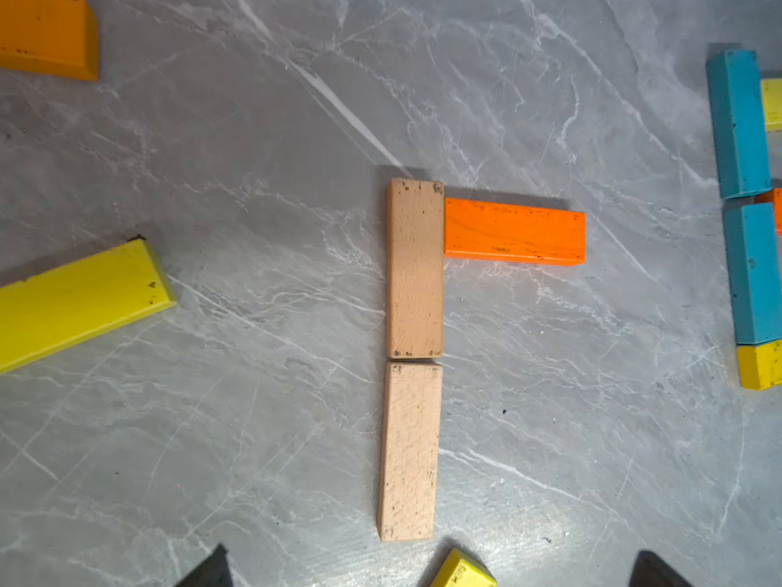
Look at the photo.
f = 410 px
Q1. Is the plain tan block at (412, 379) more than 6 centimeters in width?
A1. No

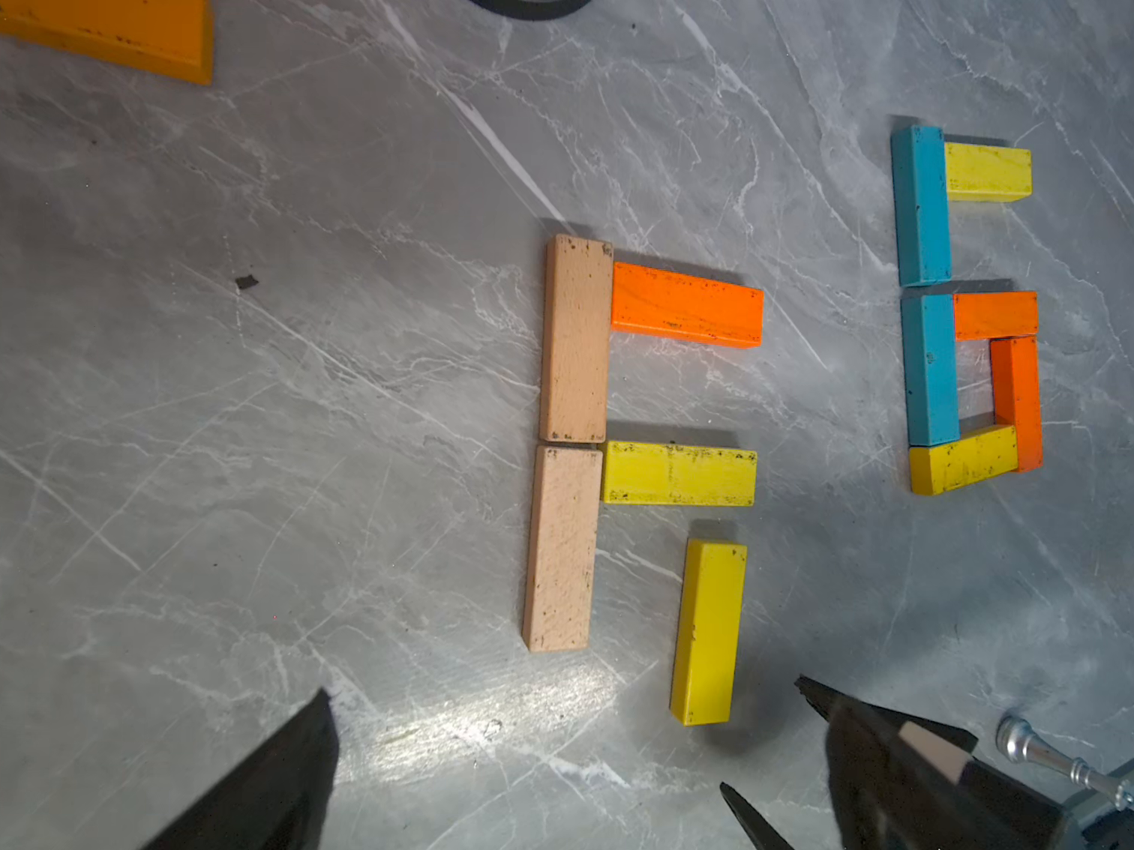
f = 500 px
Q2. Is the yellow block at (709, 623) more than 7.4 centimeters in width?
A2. No

